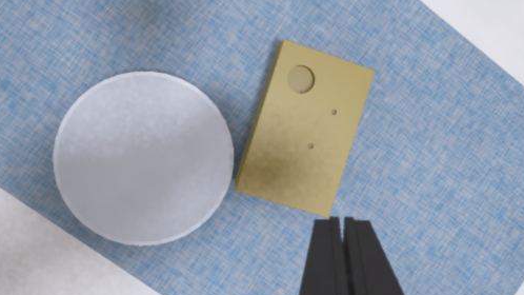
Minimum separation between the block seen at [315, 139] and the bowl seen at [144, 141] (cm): 0.5 centimeters
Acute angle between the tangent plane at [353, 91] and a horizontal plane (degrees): 0°
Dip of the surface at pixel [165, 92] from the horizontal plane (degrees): 39°
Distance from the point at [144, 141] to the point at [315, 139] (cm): 13.5 centimeters
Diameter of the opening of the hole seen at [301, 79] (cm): 2.1 centimeters
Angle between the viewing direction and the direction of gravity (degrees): 6°
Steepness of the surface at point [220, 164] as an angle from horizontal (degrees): 44°
